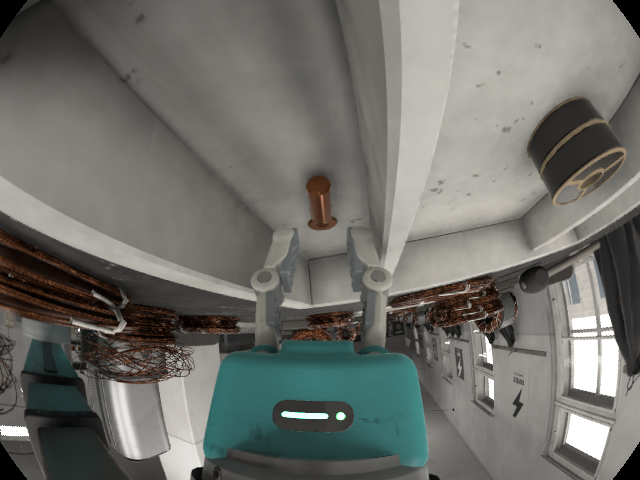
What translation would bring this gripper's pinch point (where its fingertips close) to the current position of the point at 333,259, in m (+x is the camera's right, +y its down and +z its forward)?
(0.015, 0.017, 0.148)

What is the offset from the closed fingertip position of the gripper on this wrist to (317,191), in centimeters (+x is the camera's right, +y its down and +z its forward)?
(-0.3, -3.2, 0.1)

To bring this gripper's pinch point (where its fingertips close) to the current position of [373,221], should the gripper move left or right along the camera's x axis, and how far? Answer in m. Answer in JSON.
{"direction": "right", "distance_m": 0.032}

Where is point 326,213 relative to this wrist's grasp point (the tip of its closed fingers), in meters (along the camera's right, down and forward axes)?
(0.003, -0.022, 0.024)

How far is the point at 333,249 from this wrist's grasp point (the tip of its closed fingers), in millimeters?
134

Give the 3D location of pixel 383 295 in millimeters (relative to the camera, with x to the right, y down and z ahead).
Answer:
(26, 23, 89)

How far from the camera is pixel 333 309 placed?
395 mm

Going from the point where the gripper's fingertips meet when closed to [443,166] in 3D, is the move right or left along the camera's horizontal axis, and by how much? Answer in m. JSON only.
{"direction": "right", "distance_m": 0.077}

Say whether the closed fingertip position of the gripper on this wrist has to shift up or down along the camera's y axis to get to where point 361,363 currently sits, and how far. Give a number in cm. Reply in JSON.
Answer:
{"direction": "down", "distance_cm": 2.7}

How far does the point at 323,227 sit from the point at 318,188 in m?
0.069

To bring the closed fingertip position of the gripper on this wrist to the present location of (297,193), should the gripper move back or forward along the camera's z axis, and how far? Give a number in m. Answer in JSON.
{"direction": "forward", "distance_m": 0.022}

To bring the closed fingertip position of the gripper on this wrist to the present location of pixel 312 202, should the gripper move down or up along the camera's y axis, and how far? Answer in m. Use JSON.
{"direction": "up", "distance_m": 0.027}

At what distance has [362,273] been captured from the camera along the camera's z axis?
98 millimetres

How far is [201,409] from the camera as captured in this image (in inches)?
48.75

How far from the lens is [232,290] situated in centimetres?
12.1

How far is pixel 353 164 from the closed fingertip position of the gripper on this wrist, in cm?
5.0

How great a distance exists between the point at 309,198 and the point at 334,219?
51 mm

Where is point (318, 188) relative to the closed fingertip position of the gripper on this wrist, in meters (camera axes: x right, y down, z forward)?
(-0.002, -0.033, 0.002)

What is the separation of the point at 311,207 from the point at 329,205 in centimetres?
1.1

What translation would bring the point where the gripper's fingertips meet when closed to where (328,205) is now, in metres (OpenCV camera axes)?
(0.004, -0.026, 0.016)
